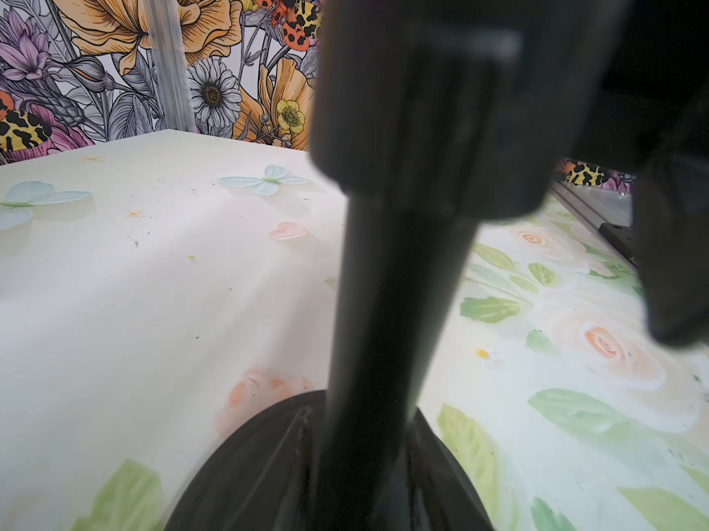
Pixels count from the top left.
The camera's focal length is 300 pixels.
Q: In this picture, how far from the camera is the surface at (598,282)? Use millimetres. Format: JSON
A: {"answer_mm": 269}
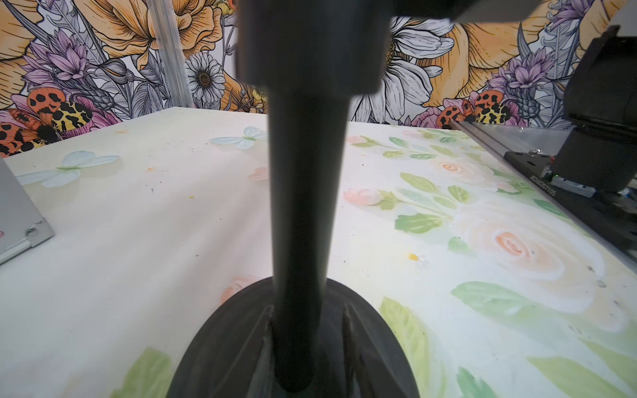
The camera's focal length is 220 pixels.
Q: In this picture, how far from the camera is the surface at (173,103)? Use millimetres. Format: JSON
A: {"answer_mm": 640}
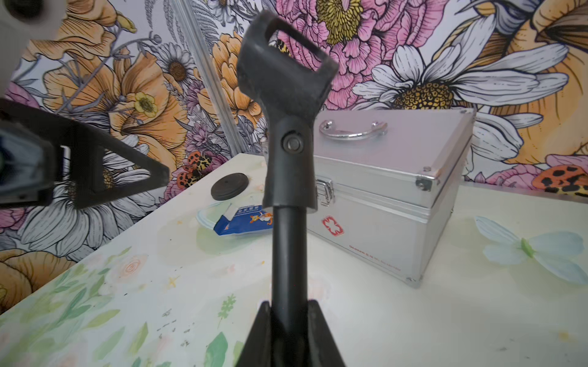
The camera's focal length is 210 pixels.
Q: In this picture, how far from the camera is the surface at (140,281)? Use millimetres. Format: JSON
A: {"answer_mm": 408}
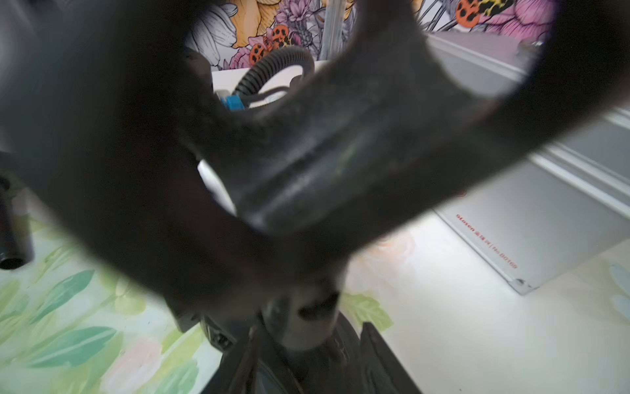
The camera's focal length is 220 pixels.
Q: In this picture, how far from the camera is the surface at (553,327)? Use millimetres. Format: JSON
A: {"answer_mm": 217}
